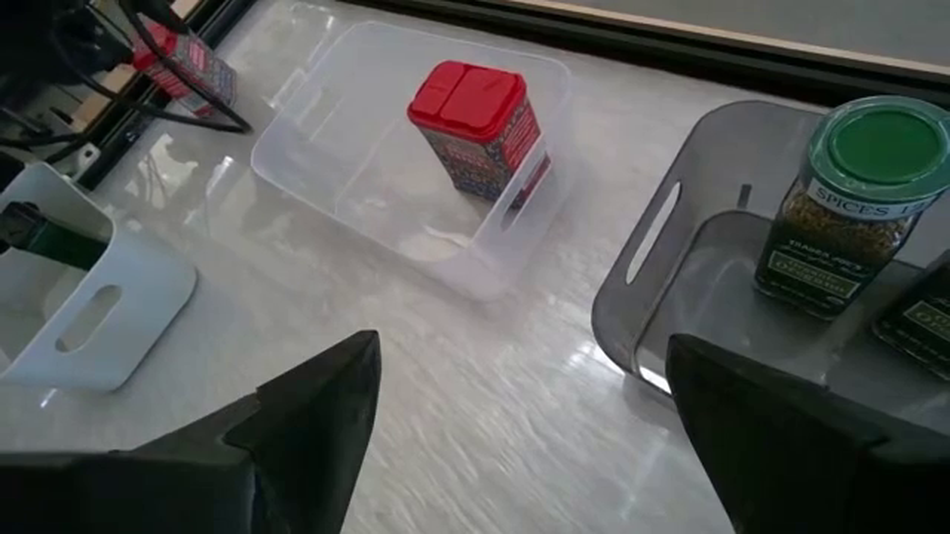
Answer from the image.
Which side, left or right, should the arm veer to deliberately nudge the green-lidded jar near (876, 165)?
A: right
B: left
A
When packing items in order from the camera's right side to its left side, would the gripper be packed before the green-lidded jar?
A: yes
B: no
B
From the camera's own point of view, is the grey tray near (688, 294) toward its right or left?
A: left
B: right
B
